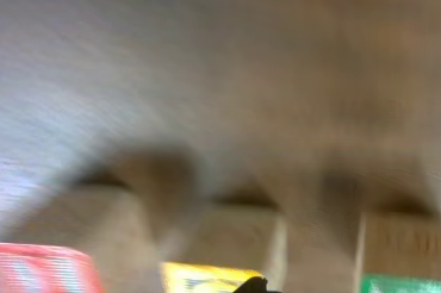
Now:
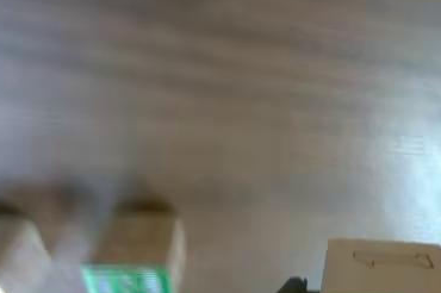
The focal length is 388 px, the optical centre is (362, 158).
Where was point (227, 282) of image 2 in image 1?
out of view
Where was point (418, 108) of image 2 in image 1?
out of view
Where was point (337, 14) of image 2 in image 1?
out of view
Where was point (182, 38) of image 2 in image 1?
out of view
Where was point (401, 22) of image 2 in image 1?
out of view
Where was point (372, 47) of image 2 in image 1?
out of view
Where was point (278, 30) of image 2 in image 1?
out of view
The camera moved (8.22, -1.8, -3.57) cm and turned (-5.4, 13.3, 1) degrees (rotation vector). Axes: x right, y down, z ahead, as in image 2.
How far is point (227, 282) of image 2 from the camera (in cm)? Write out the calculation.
In image 1: out of view, so can't triangulate
Estimated depth: about 20.9 cm
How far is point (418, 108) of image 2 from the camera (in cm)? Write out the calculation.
In image 1: out of view, so can't triangulate
Estimated depth: about 16.5 cm
